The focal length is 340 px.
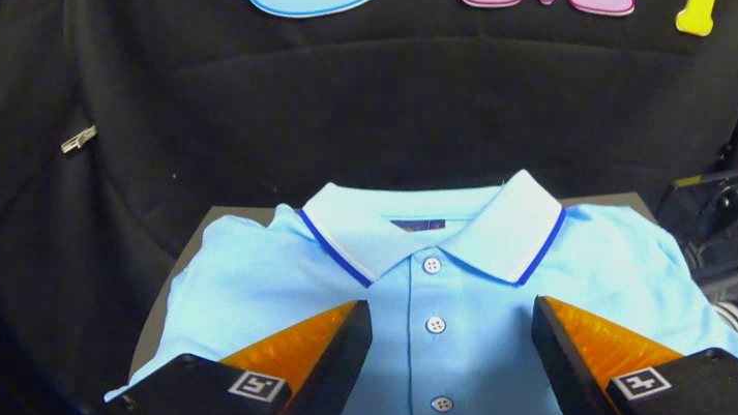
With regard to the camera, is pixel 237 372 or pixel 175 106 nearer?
pixel 237 372

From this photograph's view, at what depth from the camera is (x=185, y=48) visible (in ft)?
1.81

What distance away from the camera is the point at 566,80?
55.4cm

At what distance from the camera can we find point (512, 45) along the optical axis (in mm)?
521

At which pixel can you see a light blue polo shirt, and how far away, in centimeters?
(271, 287), 19.6 centimeters

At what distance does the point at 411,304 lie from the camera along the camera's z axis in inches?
6.65

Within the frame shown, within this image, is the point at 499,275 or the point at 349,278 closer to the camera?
the point at 499,275

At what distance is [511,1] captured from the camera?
459 millimetres

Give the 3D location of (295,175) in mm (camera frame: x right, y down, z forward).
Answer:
(-175, -81, 783)

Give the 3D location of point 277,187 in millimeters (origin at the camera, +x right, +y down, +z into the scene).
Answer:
(-226, -49, 815)

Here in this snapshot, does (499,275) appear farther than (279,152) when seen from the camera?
No

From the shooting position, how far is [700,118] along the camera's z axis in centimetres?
54.1

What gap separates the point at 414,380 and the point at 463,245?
0.287 ft

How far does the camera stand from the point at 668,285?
0.13 meters

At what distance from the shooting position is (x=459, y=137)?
2.223 ft

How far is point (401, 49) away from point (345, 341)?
0.58 metres

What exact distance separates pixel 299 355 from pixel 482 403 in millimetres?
83
